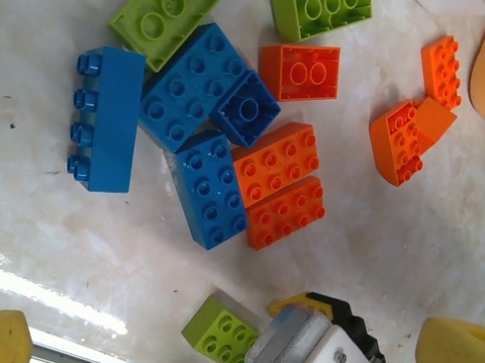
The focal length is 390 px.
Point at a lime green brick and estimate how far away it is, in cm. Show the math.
Location: (215, 331)
Edges: (211, 359), (241, 321)
Span in pixels = √((241 - 211)² + (359 - 321)²) = 48 px
Physical span ≈ 3.2 cm
Distance = focal length × physical span / span in pixels = 390 × 3.2 / 48 = 26.0 cm
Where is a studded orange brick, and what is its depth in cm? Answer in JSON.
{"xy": [439, 61], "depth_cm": 32.1}
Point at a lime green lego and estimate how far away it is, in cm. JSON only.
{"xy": [169, 7], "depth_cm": 19.4}
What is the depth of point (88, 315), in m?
0.224
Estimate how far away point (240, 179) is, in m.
0.233
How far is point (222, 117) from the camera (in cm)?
21.1
